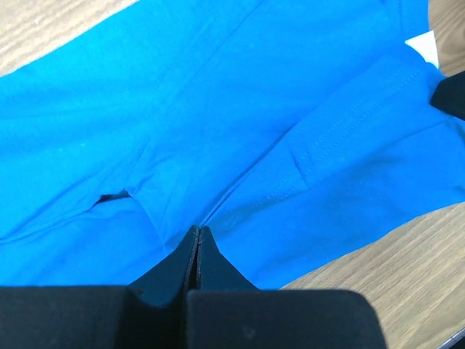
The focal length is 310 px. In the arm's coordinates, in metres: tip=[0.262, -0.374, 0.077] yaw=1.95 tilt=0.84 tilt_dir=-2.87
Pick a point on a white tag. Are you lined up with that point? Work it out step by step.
White tag: at (423, 43)
Going straight down, the gripper lands at: (193, 221)
Error right in the image ≈ 0.156 m
Error up in the image ≈ 0.119 m
Image right, in the arm's axes = (cos(yaw), sin(yaw)) = (cos(1.95), sin(1.95)) = (-0.370, 0.929)
Image up, in the arm's axes = (-sin(yaw), cos(yaw)) = (-0.929, -0.370)
Move = error right * image right + error up * image up = 0.156 * (-0.370, 0.929) + 0.119 * (-0.929, -0.370) = (-0.168, 0.101) m
New position = tip + move = (0.262, -0.374) + (-0.168, 0.101) = (0.094, -0.273) m
Length of the move = sqrt((-0.168)^2 + 0.101^2) = 0.196 m
Lined up (within 0.02 m)? 0.196 >= 0.02, so no
